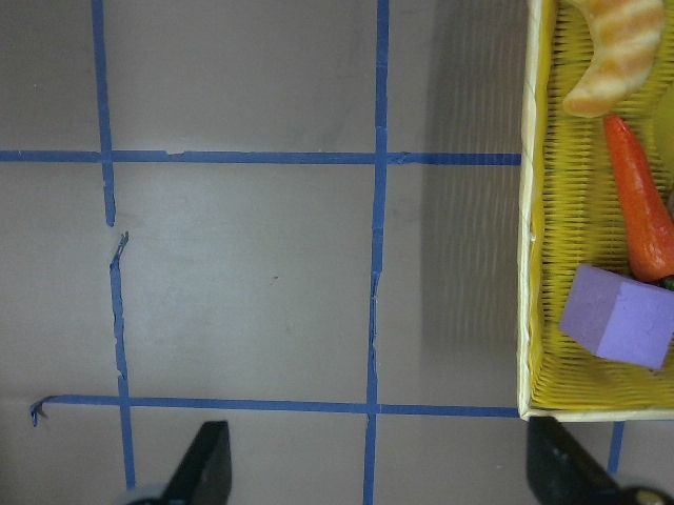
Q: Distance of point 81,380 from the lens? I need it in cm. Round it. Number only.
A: 48
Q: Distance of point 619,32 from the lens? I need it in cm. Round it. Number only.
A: 36
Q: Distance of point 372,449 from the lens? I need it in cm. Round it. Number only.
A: 48
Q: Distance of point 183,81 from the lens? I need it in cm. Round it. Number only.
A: 42
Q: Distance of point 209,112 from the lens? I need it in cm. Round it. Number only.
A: 42
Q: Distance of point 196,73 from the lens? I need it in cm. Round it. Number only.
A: 42
